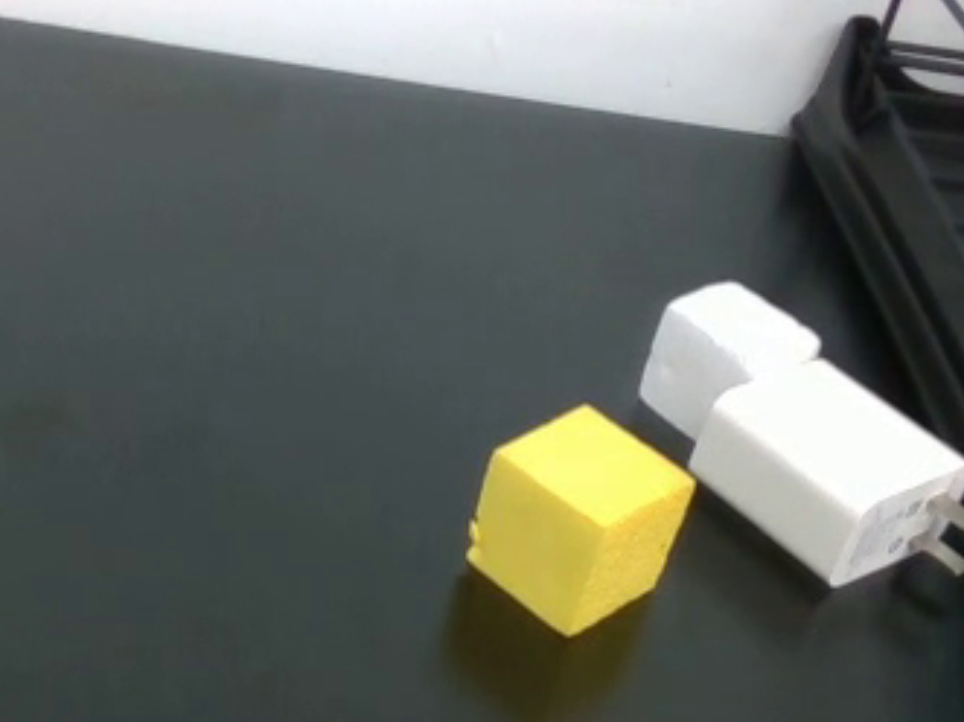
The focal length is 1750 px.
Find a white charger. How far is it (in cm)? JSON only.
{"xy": [805, 449], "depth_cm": 46.6}
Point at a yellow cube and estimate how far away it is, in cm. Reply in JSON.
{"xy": [578, 522], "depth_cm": 42.1}
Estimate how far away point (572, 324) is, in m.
0.555
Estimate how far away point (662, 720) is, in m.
0.418
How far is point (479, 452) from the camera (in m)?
0.492
